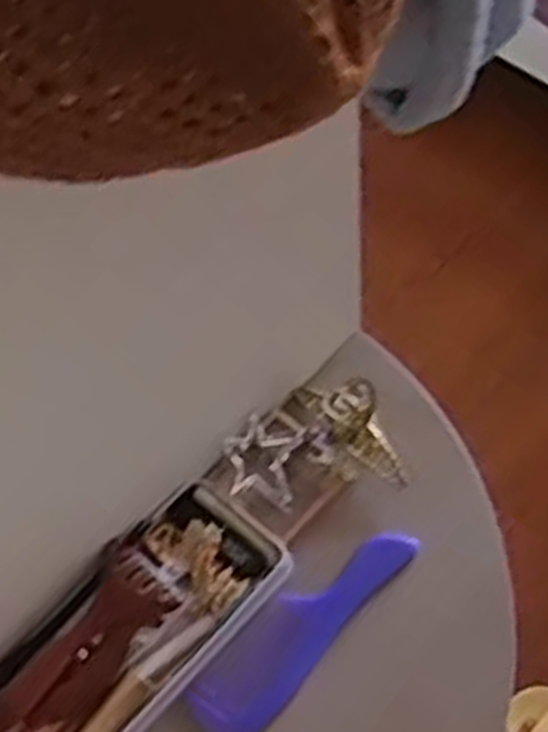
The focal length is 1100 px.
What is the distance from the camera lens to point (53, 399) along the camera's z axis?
0.79 metres

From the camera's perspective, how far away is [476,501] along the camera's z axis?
76.1cm

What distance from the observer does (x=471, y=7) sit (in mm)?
390

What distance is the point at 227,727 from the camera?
704 mm

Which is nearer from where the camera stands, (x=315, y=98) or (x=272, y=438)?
(x=315, y=98)

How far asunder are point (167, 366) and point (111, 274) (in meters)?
0.08

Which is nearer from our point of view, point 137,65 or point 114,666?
point 137,65

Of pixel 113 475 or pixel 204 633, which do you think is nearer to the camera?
pixel 204 633

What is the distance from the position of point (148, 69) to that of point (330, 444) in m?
0.56

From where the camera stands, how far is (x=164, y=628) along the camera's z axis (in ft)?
2.42

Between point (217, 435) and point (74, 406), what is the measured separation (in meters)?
0.11

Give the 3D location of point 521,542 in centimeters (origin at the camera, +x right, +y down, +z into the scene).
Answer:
(49.9, 35.7, 218.1)

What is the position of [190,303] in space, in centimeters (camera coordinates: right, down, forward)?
(-5.9, -4.3, 78.7)

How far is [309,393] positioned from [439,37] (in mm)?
435

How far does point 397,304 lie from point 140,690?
1.49 meters

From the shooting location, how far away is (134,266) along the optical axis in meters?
0.77

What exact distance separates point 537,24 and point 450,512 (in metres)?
1.11

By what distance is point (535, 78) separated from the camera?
1758 millimetres

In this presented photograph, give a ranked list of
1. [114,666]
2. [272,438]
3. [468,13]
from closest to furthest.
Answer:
[468,13]
[114,666]
[272,438]

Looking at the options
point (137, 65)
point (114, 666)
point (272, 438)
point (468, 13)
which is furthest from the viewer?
point (272, 438)

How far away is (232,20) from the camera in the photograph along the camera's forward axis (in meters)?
0.23

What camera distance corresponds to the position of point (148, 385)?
2.653 ft

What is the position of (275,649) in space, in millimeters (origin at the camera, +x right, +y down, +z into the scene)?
(1, 191, 727)
